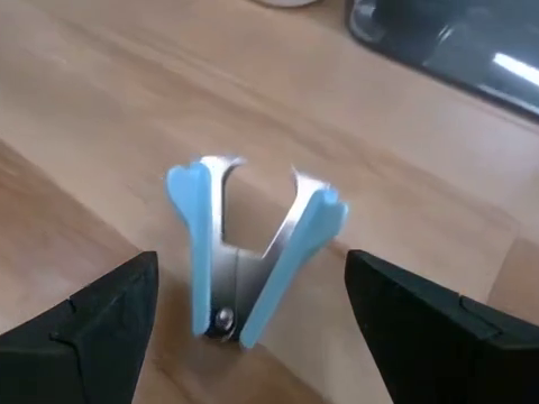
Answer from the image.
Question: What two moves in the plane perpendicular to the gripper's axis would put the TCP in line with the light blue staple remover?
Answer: Left by 5 mm / down by 3 mm

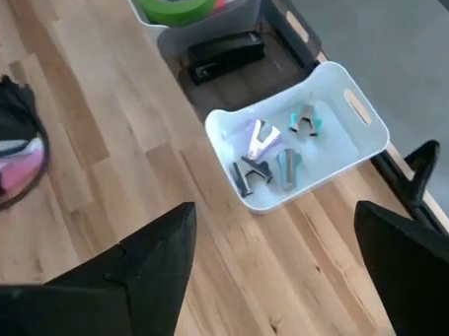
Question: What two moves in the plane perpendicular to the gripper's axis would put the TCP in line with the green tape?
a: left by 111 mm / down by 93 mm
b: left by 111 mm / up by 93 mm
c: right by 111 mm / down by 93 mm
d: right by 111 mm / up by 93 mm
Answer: b: left by 111 mm / up by 93 mm

